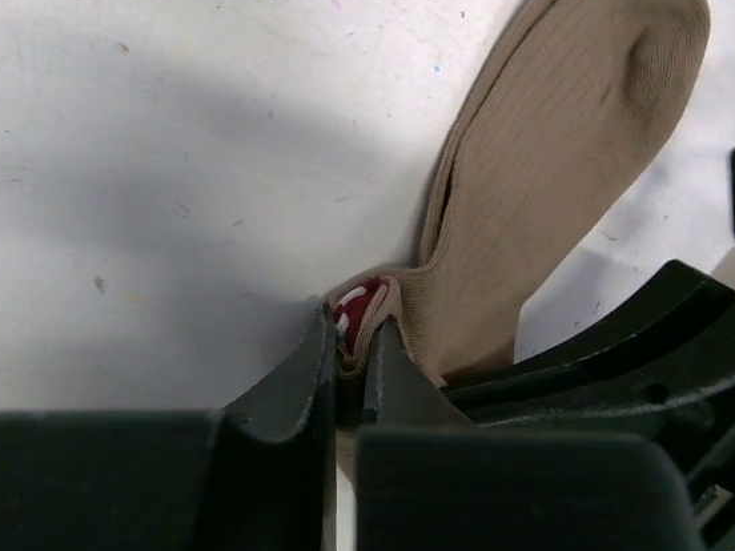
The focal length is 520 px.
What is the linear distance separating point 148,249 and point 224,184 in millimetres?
23

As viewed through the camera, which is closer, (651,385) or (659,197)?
(651,385)

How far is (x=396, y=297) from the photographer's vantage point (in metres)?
0.155

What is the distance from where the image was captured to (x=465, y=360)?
19.5 centimetres

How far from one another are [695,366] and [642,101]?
0.333 ft

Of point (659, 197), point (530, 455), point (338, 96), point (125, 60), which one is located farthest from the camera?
point (659, 197)

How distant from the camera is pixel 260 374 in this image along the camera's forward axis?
0.501 feet

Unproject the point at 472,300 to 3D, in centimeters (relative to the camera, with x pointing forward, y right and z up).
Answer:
(18.8, 3.8, -0.9)

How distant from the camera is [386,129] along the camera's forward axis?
0.484 feet

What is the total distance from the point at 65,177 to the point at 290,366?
0.060 m

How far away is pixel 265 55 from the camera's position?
121 mm

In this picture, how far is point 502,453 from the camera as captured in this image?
3.3 centimetres

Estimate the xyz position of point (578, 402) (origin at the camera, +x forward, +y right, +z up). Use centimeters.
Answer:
(15.9, 6.5, -3.9)

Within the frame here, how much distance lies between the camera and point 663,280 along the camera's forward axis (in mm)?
185

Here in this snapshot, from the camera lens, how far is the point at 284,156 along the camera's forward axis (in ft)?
0.436

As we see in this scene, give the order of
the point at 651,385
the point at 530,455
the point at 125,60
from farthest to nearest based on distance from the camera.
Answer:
the point at 651,385
the point at 125,60
the point at 530,455

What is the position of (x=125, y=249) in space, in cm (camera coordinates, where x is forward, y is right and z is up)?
(11.9, -5.5, 0.6)

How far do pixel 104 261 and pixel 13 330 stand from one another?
23mm

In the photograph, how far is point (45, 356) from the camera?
117mm

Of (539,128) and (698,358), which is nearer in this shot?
(698,358)

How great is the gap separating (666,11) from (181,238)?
179 mm

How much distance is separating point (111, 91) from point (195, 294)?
0.051 meters
